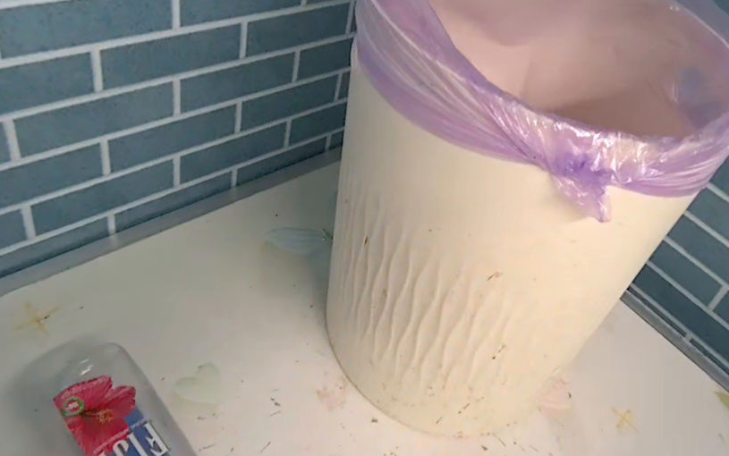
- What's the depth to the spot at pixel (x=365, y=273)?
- 419 millimetres
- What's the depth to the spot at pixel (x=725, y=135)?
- 292 millimetres
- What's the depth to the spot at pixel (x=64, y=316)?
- 525 millimetres
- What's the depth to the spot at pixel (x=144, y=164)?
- 581 millimetres
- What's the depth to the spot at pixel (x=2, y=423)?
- 466 millimetres
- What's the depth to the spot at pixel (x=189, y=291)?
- 558 millimetres
